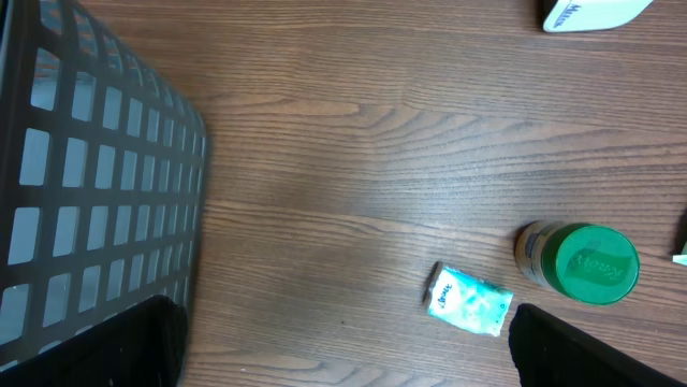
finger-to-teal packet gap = 285 mm
